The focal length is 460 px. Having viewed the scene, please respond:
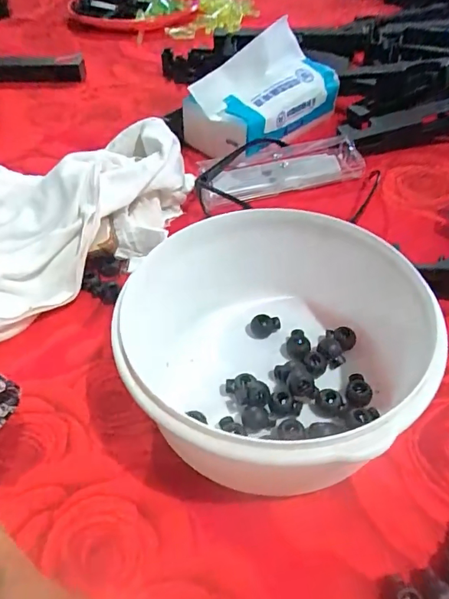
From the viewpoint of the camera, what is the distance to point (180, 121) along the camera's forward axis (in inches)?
19.97

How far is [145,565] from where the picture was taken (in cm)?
22.6

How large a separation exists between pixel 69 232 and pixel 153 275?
4.27 inches

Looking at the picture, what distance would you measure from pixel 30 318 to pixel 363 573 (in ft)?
0.832

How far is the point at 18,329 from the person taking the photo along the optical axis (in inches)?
12.61

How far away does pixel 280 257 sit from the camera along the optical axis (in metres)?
0.318

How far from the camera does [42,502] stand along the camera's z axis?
0.245m

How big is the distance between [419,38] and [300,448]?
1.968 feet

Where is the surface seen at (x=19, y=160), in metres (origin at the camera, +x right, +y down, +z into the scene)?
(-0.222, -0.150, 0.499)

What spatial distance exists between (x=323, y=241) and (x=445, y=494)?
0.524ft

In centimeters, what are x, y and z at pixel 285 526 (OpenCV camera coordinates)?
(3.1, 11.5, 23.4)

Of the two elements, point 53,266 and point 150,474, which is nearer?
point 150,474

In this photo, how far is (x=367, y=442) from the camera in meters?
0.189

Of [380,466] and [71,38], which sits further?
[71,38]

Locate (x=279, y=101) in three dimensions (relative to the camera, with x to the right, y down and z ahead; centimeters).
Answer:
(5.6, -19.9, 46.6)

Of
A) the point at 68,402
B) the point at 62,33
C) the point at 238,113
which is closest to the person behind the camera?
the point at 68,402

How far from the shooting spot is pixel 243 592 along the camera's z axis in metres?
0.217

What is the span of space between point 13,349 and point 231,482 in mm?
179

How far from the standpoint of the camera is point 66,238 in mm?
350

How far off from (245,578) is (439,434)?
134 mm

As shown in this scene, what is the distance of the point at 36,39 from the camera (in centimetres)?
89.5

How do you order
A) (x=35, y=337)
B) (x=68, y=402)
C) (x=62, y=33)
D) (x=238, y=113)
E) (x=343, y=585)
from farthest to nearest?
(x=62, y=33), (x=238, y=113), (x=35, y=337), (x=68, y=402), (x=343, y=585)

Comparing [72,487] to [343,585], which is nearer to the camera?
[343,585]
